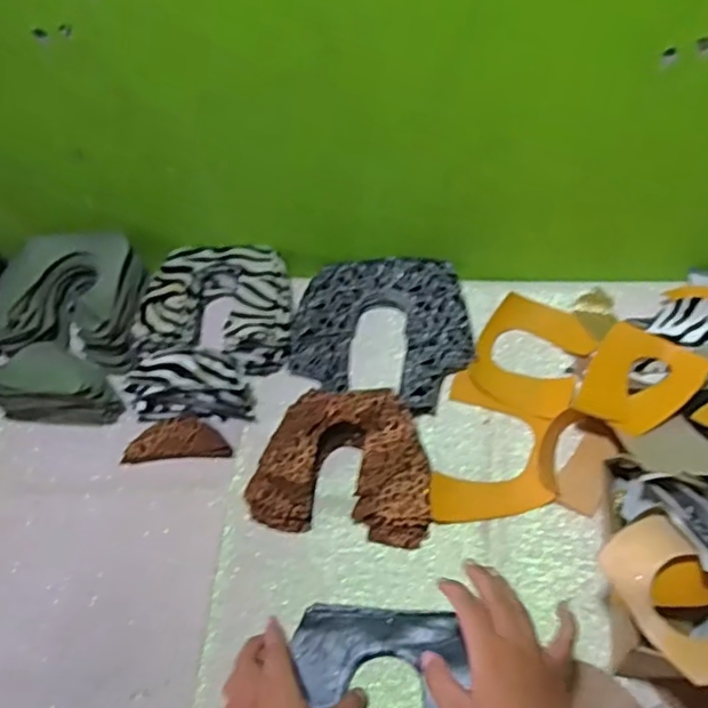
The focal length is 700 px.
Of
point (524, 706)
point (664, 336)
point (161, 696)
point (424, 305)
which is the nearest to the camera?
point (524, 706)

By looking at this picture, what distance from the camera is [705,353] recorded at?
0.678 meters

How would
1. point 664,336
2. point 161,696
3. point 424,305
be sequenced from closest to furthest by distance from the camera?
1. point 161,696
2. point 664,336
3. point 424,305

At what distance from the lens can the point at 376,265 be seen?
80.7 centimetres

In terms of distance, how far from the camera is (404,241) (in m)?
0.817

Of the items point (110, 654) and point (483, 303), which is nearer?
point (110, 654)

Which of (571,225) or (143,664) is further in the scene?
(571,225)

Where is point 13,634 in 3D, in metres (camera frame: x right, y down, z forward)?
(-0.329, 0.274, 0.677)

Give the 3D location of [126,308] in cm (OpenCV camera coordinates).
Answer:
(-24.4, -4.4, 80.3)

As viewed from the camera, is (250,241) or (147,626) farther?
(250,241)

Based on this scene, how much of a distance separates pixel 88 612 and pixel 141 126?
483 mm

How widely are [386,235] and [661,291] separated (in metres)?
0.308

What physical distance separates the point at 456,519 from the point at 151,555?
30.8cm

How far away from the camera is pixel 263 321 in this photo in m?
0.770

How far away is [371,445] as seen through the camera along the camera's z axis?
68.3cm

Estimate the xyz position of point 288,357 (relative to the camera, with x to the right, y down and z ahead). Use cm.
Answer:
(-6.9, 0.8, 78.6)

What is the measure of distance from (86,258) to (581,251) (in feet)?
1.848

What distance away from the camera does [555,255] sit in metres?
0.813

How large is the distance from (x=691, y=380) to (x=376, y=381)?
1.047ft

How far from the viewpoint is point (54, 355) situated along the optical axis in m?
0.780

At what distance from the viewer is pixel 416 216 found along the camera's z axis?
801 mm

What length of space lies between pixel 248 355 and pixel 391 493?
0.744 feet

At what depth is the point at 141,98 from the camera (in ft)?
2.402
